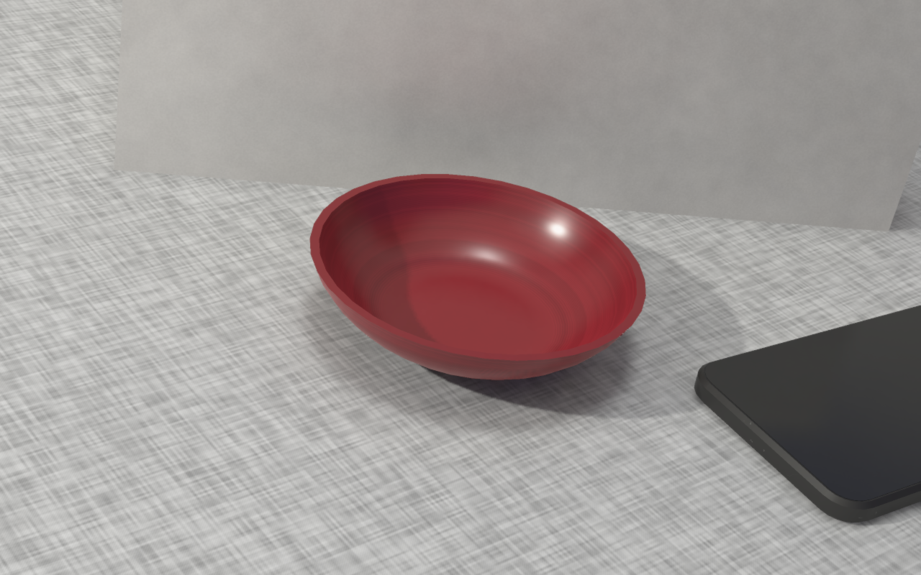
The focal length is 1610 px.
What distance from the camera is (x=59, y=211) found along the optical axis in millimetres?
553

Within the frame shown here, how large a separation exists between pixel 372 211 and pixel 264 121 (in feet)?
0.199

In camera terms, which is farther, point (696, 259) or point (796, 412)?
point (696, 259)

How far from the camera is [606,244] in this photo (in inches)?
21.48

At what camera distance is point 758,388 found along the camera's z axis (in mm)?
516

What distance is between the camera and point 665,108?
594mm

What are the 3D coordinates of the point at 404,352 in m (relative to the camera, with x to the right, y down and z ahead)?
(-0.017, 0.020, 0.485)

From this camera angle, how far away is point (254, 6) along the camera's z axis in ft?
1.815

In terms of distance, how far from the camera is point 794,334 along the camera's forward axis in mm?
562

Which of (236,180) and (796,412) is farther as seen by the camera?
(236,180)

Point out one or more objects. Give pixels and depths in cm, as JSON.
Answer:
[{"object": "bowl", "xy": [475, 274], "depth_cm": 55.4}]

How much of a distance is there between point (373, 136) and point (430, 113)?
2.3 centimetres

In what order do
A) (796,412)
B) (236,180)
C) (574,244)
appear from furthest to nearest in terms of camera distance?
(236,180) → (574,244) → (796,412)

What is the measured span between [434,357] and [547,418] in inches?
1.75

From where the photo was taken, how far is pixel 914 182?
2.224 ft

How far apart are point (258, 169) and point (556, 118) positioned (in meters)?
0.111

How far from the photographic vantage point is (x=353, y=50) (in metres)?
0.567

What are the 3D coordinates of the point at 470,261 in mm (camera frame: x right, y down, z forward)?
(3, -9, 558)
